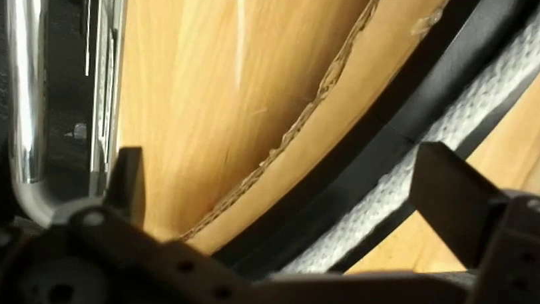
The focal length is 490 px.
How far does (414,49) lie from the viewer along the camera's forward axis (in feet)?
0.904

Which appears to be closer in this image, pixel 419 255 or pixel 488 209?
pixel 488 209

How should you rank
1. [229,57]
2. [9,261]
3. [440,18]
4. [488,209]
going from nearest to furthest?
[9,261]
[488,209]
[440,18]
[229,57]

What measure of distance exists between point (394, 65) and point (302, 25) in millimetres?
64

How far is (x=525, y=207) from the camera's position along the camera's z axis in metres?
0.122

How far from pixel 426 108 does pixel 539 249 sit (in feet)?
0.586

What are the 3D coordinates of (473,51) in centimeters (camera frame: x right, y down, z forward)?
(10.4, -5.2, 26.2)

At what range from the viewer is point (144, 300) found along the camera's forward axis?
0.092m

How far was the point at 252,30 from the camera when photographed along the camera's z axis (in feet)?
0.974

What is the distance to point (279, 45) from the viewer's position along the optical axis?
308 millimetres

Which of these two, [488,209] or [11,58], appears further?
[11,58]

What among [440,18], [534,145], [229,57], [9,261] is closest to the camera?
[9,261]

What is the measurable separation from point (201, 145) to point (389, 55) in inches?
5.15

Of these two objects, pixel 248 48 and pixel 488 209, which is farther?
pixel 248 48

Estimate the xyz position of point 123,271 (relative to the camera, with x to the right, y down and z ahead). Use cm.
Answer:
(-2.8, 2.3, 9.2)

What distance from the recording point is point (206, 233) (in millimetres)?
294

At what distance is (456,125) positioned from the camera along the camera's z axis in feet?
0.888

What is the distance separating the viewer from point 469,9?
255 mm

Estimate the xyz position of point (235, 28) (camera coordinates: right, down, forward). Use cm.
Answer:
(-2.1, -7.5, 29.2)

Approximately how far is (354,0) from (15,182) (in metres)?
0.254

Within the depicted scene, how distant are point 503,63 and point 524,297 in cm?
20.2

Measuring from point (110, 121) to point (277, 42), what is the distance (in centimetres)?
11.7

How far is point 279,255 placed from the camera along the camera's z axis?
0.964 feet
